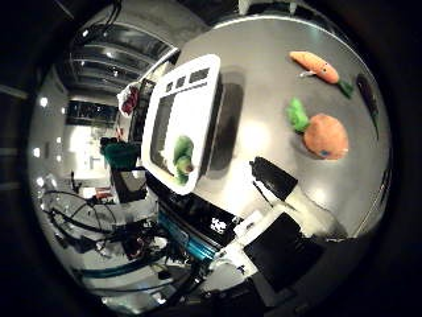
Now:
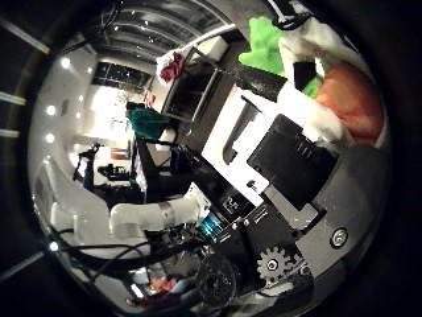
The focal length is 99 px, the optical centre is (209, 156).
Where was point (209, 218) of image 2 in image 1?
[161, 211]
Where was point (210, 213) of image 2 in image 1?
[159, 206]
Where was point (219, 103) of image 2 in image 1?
hidden
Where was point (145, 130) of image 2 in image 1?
[120, 161]
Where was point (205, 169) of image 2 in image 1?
hidden
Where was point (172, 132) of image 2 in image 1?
hidden
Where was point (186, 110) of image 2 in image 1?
hidden
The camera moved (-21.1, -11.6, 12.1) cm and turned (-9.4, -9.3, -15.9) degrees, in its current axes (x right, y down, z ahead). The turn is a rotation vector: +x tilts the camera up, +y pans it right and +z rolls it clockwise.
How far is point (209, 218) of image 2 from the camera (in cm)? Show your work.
Same point in image 1: (161, 211)
Lens distortion: too large to triangulate
Depth by eye: about 35.4 cm
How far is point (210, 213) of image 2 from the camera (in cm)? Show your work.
Same point in image 1: (159, 206)
Lens distortion: too large to triangulate
Depth by eye: about 35.0 cm
